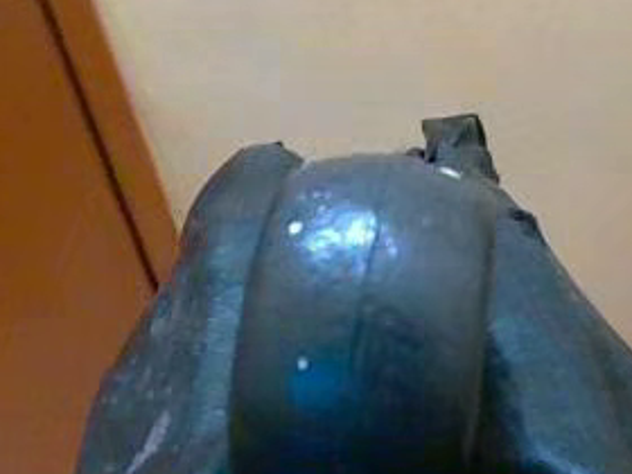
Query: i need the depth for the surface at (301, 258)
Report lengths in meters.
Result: 0.062
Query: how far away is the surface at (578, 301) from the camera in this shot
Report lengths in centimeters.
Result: 7.3
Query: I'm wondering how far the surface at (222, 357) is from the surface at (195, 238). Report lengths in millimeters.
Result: 15
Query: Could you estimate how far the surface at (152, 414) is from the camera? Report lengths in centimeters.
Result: 6.4
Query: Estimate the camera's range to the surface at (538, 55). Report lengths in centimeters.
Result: 56.7
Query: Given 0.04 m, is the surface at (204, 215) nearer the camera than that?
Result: no
